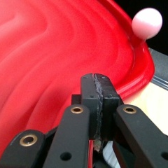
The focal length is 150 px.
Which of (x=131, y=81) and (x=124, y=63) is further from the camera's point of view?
(x=124, y=63)

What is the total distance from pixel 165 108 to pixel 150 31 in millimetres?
420

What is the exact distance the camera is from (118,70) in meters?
0.179

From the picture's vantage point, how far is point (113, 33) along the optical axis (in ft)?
0.661

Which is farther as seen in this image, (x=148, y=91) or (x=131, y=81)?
(x=148, y=91)

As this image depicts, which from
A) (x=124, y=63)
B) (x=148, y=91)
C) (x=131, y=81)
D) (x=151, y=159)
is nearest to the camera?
(x=151, y=159)

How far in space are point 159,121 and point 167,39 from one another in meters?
0.684

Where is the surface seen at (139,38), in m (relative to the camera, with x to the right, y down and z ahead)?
(0.068, -0.056, 0.189)

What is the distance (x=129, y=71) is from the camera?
0.591 feet

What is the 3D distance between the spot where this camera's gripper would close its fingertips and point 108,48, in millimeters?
96

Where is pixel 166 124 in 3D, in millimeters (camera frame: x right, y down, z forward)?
(257, 126, 484)

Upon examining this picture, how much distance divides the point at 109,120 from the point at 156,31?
13.6cm

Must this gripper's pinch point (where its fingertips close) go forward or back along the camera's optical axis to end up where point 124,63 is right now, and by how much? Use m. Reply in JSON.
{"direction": "forward", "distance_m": 0.073}

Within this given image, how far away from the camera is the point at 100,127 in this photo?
84 mm

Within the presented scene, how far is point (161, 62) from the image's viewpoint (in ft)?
4.563

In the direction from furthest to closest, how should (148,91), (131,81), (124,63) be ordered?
(148,91) > (124,63) > (131,81)

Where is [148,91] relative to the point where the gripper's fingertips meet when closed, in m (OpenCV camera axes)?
(0.219, 0.020, 0.431)

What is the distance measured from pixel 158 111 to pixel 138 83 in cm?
40.6

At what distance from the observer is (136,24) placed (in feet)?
0.584

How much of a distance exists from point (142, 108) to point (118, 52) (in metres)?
0.365

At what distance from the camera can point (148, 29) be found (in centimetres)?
17.2

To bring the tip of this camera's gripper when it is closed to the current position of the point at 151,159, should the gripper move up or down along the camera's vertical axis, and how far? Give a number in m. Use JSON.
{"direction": "down", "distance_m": 0.016}

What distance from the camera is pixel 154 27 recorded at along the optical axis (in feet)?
0.552

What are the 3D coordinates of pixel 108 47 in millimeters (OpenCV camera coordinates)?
(31, -45, 192)

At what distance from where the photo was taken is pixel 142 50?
0.615 feet

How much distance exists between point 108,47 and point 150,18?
54 mm
